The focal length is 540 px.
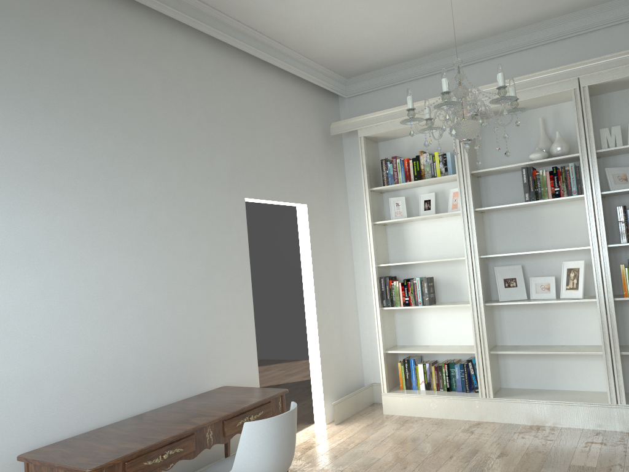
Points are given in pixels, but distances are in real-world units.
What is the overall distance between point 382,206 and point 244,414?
297cm

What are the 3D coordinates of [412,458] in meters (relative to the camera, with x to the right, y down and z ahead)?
(0.70, 1.58, 3.87)

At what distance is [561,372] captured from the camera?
4.64m

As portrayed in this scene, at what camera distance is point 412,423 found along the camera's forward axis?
4.71 metres

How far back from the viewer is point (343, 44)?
4.78 metres

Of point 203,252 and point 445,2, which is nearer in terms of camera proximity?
point 203,252

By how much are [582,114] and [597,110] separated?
403mm

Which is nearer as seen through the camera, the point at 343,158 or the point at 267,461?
the point at 267,461

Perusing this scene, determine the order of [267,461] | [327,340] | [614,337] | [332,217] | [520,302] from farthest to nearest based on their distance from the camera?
[332,217], [327,340], [520,302], [614,337], [267,461]

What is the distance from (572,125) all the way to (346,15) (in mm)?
2115

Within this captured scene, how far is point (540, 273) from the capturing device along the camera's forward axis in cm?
473

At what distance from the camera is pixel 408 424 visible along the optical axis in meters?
4.68

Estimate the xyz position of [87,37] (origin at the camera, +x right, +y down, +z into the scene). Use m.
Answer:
(-1.33, -1.16, 3.18)

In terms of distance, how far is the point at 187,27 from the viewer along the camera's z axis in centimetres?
391

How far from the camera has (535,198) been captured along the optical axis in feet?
14.6

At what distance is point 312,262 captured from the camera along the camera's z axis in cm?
500

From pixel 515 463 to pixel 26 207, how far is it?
11.0ft

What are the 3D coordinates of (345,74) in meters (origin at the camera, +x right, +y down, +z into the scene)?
(0.31, -1.64, 5.53)

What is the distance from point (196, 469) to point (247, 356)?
2.82 ft

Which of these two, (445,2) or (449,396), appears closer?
(445,2)

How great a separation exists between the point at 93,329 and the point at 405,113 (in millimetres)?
3269

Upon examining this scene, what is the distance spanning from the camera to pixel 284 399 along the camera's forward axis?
3390 millimetres

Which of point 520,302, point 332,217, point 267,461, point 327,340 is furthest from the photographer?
point 332,217
